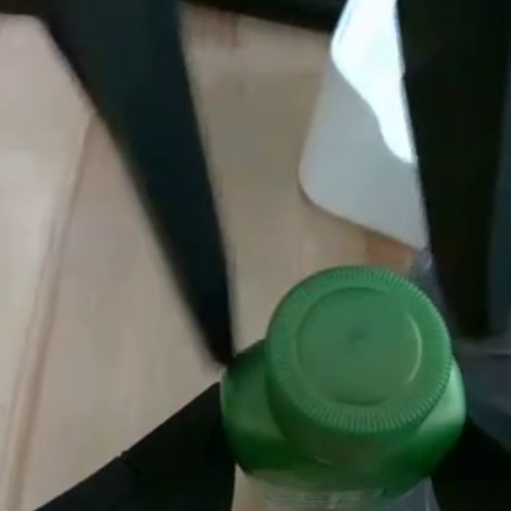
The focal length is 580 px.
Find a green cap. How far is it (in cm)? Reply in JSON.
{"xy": [340, 381], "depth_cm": 7.5}
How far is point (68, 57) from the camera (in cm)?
7.6
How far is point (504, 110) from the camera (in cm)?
8.5
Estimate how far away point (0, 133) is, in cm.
27.4
